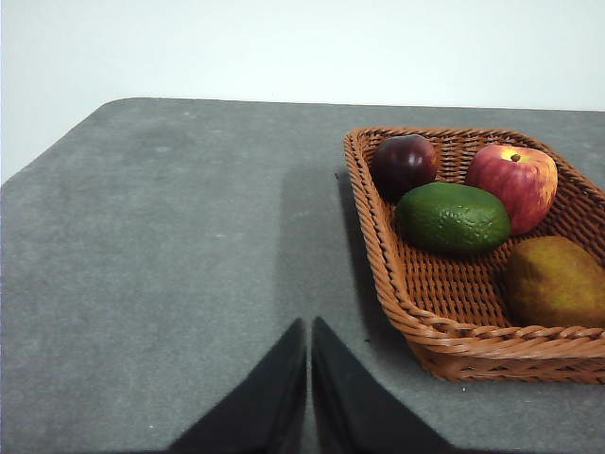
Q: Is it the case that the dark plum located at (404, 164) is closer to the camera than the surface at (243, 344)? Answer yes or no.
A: No
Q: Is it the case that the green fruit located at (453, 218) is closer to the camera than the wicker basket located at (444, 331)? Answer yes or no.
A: No
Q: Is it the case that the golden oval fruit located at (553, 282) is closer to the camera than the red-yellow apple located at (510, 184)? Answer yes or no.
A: Yes
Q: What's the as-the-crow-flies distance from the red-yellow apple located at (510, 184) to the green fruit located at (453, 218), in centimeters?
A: 6.3 centimeters
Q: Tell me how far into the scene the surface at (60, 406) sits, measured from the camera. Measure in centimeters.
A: 22.6 centimeters
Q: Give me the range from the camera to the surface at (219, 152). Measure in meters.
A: 0.515 meters
